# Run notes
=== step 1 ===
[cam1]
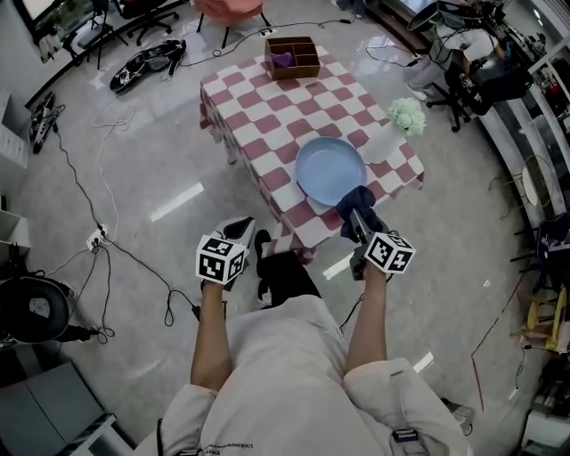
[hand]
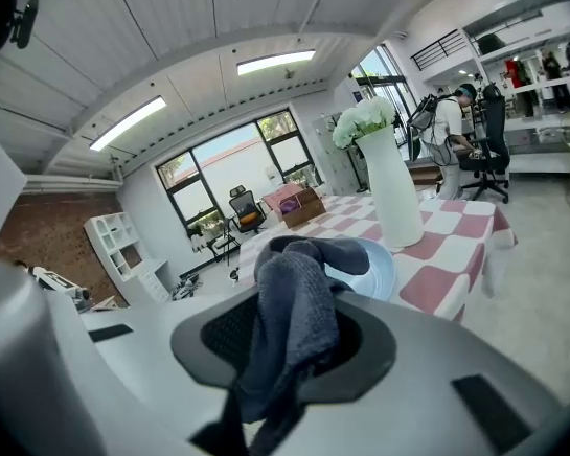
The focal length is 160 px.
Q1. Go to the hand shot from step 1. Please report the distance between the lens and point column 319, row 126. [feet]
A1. 9.7 feet

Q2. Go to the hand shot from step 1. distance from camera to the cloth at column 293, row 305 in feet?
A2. 0.3 feet

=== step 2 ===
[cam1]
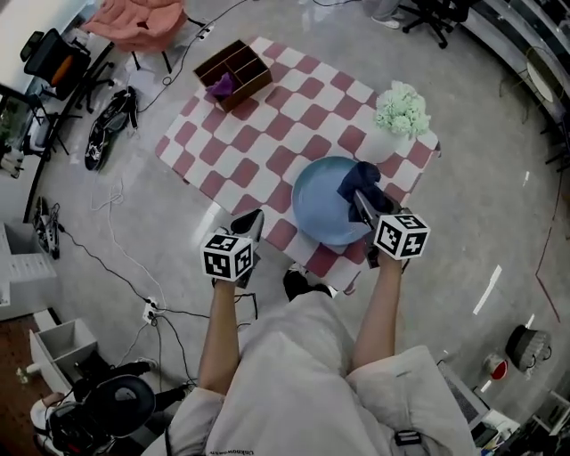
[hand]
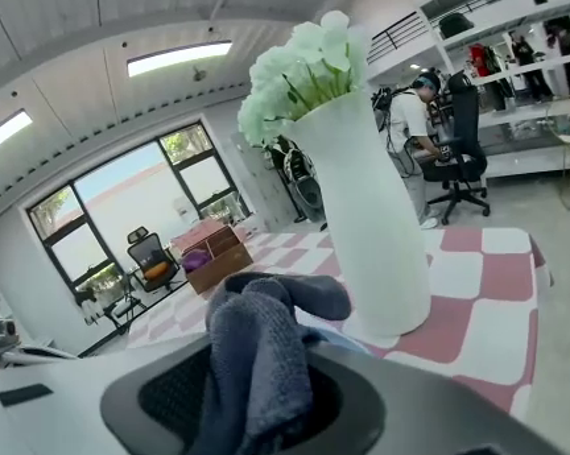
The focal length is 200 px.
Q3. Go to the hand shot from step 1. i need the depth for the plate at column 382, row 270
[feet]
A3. 0.8 feet

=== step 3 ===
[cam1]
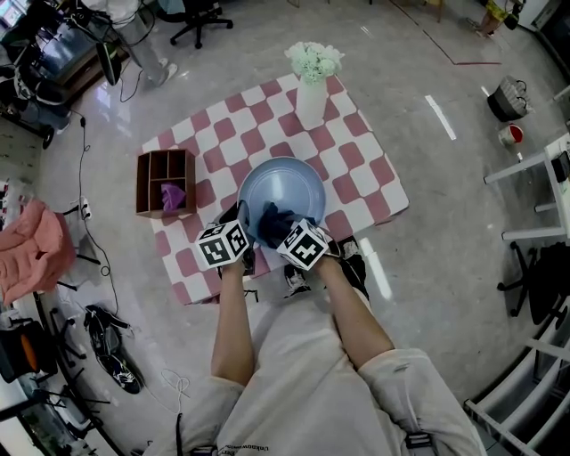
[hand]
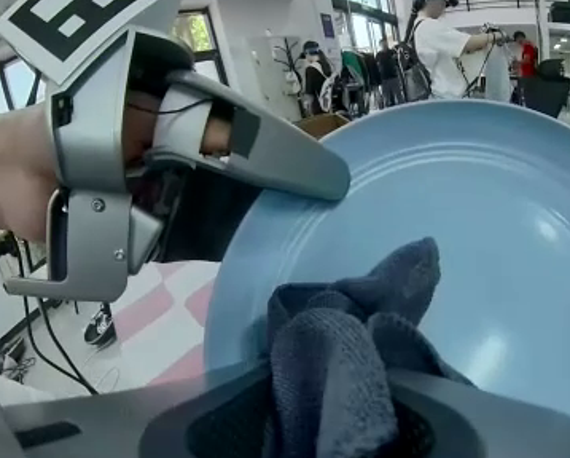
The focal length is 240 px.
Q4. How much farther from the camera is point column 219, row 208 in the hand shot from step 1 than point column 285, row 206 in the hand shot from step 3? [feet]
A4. 10.6 feet

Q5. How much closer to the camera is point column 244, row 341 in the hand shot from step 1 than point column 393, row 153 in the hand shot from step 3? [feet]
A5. 0.2 feet

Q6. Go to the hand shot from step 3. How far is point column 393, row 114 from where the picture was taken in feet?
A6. 0.4 feet

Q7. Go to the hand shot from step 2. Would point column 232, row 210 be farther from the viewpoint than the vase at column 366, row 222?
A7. yes

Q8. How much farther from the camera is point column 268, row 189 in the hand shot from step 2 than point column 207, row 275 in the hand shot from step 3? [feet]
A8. 10.4 feet

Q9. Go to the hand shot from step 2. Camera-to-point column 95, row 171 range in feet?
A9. 7.6 feet

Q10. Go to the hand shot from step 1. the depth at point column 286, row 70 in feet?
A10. 7.3 feet

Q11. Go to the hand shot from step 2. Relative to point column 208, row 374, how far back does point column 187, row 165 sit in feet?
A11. 10.6 feet

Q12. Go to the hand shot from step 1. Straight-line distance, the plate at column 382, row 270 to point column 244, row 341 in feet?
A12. 0.8 feet

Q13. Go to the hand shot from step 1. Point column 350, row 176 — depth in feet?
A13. 10.7 feet

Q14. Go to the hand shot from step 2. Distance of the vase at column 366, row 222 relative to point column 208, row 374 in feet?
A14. 0.5 feet

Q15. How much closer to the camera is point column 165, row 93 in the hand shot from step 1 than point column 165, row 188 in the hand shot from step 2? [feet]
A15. 4.9 feet

